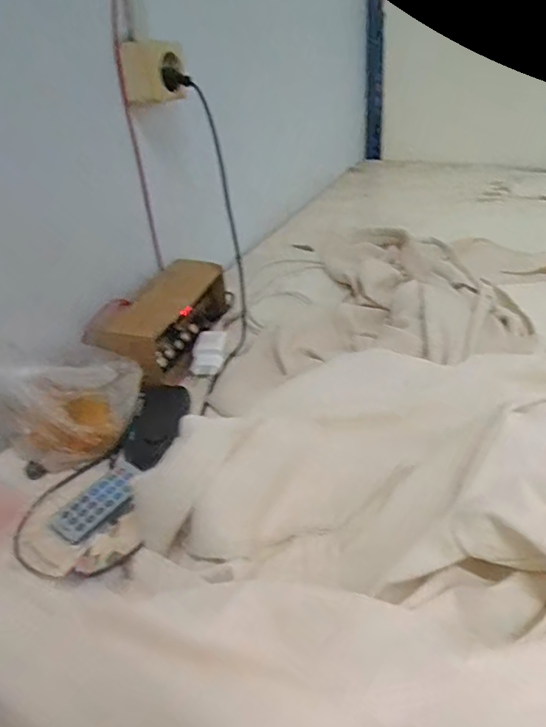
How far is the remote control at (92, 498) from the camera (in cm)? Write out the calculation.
Edges: (60, 538), (137, 468)
Real size across the view ≈ 9.1 cm
Size in the image = √((137 - 60)² + (538 - 468)²) = 104 px
Focal length ≈ 530 px
Depth = focal length × real size / size in the image = 530 × 9.1 / 104 = 46.4 cm
